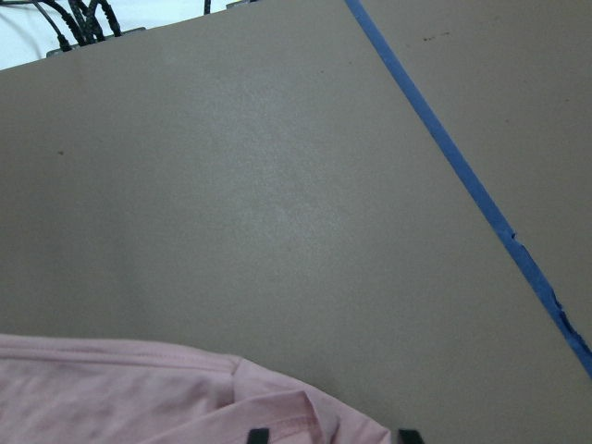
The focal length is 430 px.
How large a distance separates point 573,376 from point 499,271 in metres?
0.059

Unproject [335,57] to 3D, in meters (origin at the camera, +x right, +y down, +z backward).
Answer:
(0.026, -0.111, -0.292)

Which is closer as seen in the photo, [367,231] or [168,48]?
[367,231]

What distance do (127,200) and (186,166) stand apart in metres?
0.038

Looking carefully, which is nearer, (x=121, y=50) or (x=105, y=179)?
(x=105, y=179)

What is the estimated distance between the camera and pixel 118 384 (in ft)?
0.644

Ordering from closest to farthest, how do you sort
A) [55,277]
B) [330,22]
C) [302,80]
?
1. [55,277]
2. [302,80]
3. [330,22]

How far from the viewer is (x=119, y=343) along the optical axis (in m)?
0.205

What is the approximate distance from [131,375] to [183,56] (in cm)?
20.3

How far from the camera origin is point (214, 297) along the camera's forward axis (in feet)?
0.709

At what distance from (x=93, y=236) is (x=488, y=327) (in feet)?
0.692

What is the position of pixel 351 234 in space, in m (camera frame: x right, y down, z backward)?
(0.030, 0.008, -0.235)

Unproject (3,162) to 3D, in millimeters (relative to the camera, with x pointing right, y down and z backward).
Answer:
(-171, -34, -248)

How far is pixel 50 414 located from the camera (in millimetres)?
190

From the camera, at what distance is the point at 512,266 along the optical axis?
0.230 m

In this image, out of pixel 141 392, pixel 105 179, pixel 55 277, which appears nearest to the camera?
pixel 141 392

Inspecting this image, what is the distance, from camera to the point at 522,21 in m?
0.313

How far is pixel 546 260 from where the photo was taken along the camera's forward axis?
232 mm

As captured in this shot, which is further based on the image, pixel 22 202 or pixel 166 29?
pixel 166 29

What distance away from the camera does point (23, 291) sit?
215 millimetres

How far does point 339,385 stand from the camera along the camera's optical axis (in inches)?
7.92

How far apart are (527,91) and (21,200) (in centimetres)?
31.9

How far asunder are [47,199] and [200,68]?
125 mm
